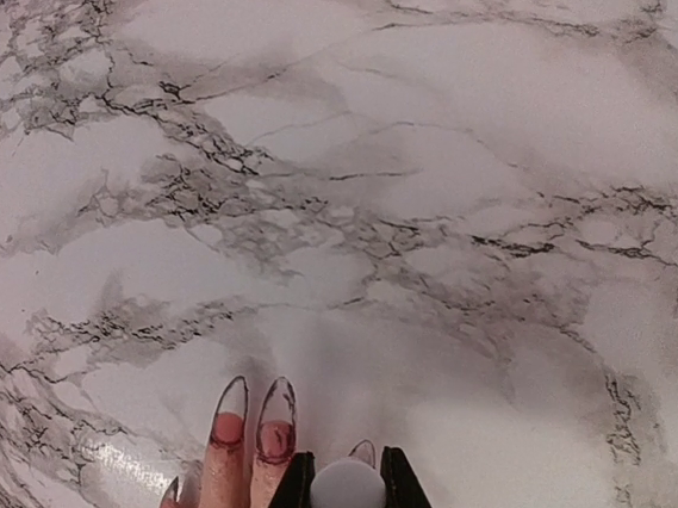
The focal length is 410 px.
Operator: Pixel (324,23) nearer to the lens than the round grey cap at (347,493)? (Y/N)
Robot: N
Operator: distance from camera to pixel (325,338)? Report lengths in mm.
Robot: 143 millimeters
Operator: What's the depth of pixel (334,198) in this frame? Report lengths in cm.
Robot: 14.8 centimeters
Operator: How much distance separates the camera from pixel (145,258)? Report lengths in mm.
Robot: 158 millimeters
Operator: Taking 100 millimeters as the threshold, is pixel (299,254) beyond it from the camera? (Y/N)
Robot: Y
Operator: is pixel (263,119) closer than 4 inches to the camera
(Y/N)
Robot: N
